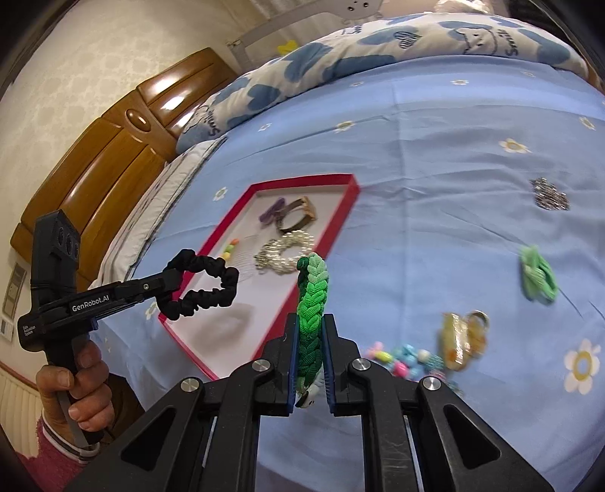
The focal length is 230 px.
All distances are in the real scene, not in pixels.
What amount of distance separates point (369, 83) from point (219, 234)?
23.52 inches

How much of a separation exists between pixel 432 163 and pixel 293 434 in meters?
0.34

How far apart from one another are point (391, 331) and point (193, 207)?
563 mm

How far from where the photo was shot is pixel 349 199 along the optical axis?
0.28 m

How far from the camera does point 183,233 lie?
19.48 inches

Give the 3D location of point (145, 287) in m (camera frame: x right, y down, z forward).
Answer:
(-0.142, 0.024, 0.168)

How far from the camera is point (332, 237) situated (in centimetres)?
25.7

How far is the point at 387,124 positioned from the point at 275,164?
0.785 feet

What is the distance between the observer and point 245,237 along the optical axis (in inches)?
13.72

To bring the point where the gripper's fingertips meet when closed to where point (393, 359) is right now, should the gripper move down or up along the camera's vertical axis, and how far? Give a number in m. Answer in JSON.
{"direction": "down", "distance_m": 0.039}

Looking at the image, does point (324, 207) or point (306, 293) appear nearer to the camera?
point (306, 293)

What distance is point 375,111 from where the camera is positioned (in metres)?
0.40

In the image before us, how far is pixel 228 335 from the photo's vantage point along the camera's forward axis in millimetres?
252

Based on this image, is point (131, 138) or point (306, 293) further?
point (131, 138)

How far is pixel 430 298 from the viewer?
17.7cm

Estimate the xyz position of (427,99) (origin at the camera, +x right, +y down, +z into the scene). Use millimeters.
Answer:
(248, -332, 351)

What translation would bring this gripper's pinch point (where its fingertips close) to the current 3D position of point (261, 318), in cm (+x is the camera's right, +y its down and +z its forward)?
(-5.1, 2.8, 11.7)

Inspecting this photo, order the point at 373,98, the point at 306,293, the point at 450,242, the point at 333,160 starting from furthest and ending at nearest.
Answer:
the point at 373,98
the point at 333,160
the point at 450,242
the point at 306,293

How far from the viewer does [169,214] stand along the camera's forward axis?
0.64 metres

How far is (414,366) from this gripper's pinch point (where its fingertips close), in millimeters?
92

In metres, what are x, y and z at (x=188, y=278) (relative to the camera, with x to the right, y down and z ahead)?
(-0.188, 0.029, 0.333)

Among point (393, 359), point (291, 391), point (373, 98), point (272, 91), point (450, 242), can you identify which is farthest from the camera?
point (272, 91)

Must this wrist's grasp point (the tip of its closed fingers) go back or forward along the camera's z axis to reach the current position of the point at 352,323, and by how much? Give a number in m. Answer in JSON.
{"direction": "forward", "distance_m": 0.069}

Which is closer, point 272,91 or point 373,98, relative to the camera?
point 373,98

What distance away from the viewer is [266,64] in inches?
30.74

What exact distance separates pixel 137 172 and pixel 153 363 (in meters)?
1.01

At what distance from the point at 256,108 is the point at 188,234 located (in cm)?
62.9
